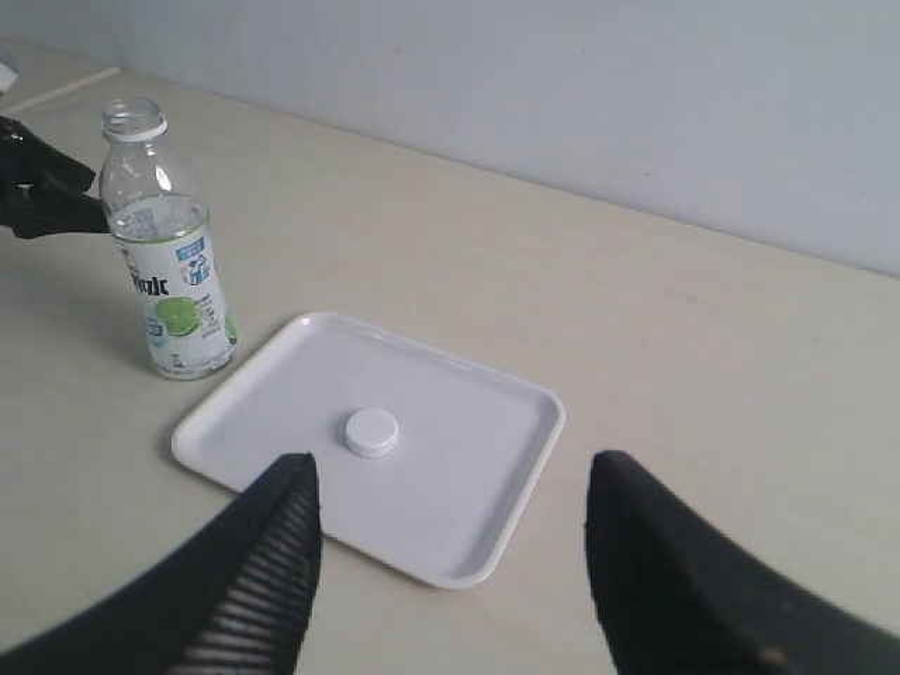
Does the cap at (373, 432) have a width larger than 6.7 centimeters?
nope
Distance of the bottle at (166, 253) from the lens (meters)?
about 0.488 meters
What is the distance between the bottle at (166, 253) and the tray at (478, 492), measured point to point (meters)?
about 0.280 meters
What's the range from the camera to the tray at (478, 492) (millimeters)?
about 507 millimeters
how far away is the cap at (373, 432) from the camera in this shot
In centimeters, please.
about 52.7 centimeters
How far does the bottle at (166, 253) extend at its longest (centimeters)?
about 22.2 centimeters
